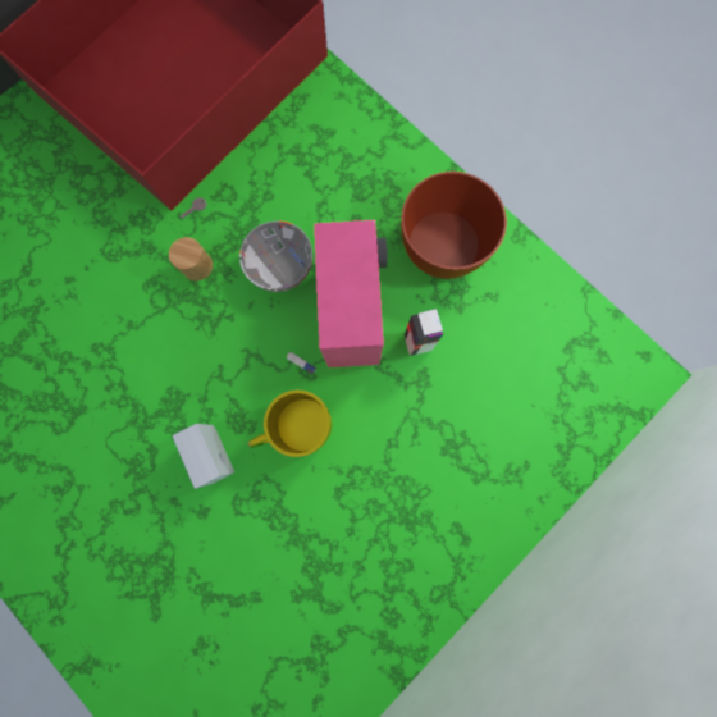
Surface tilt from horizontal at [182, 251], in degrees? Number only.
0
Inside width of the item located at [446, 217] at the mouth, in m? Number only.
0.13
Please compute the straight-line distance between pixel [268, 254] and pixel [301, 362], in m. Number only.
0.17
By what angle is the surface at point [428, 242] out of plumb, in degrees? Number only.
90
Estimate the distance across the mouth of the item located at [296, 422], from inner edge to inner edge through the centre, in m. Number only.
0.07
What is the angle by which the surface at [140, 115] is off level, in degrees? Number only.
0
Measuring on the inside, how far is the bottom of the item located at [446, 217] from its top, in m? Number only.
0.08
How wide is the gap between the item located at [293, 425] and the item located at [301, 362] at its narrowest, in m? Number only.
0.03
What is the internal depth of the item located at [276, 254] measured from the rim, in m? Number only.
0.04
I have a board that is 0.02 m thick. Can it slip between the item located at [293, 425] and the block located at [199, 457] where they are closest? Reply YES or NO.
YES
